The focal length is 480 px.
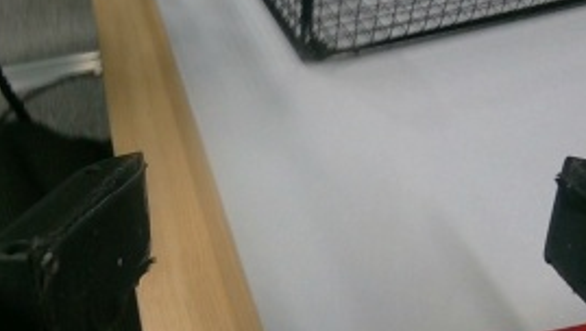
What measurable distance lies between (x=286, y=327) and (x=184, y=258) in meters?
0.067

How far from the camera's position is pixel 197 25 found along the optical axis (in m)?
0.334

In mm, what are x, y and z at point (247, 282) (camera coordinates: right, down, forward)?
(-20, 51, 211)

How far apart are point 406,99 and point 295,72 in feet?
0.235

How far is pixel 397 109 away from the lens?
0.281m

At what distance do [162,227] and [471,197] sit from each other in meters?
0.160

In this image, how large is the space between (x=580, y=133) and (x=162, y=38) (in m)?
0.273

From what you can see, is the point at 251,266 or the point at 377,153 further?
the point at 377,153

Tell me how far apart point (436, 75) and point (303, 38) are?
3.50 inches

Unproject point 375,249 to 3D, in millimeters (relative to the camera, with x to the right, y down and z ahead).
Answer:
(39, 39, 221)

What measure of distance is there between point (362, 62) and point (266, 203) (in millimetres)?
128

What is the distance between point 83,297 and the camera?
6.7cm

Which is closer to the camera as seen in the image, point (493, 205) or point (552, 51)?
point (493, 205)

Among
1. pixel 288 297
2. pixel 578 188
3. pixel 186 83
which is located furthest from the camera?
pixel 186 83

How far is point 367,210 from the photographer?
0.773ft

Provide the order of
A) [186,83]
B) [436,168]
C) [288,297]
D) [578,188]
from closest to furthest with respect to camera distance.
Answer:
[578,188] → [288,297] → [436,168] → [186,83]

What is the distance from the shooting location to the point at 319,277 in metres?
0.212

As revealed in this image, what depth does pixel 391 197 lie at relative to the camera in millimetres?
241

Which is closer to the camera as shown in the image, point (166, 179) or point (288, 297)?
point (288, 297)

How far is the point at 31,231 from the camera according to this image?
0.199 feet

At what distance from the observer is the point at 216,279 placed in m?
0.228

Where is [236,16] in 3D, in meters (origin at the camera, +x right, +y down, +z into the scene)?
(-0.041, -0.108, 0.341)

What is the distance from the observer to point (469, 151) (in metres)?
0.261
